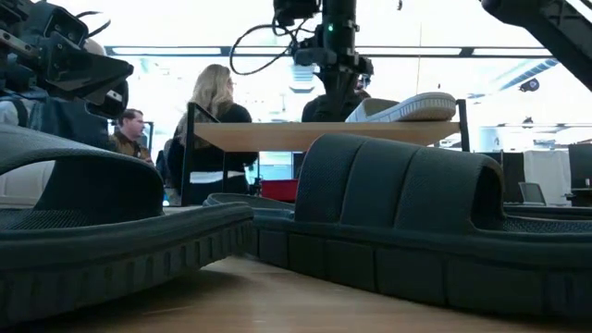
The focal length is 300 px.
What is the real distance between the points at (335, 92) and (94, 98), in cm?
34.6
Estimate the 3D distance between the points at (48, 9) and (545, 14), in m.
0.622
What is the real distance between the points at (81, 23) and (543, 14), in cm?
60.4
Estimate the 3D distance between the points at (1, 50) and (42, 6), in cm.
9.1
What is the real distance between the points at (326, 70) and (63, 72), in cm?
34.7
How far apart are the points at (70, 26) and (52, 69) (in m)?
0.088
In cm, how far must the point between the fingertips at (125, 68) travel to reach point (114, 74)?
1.4
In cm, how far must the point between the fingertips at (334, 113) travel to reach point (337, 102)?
2.4
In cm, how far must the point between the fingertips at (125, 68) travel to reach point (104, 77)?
2.5
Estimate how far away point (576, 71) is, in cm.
40.8
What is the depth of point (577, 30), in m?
0.387
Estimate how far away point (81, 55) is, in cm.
34.2
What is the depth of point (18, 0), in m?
0.380
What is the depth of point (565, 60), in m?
0.412
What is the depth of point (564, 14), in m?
0.392
